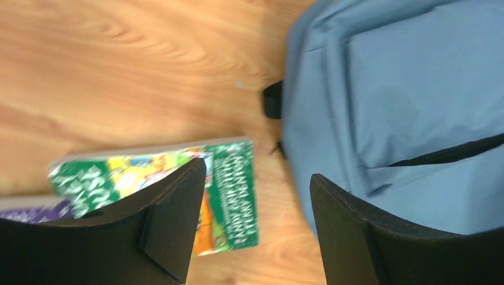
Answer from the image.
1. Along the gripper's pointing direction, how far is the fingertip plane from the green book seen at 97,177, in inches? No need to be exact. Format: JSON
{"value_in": 2}
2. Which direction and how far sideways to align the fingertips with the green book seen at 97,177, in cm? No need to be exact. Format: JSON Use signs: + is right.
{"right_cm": -16}
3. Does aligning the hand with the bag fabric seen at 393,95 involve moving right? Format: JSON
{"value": true}
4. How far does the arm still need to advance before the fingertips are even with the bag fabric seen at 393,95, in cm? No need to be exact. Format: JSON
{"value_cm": 12}
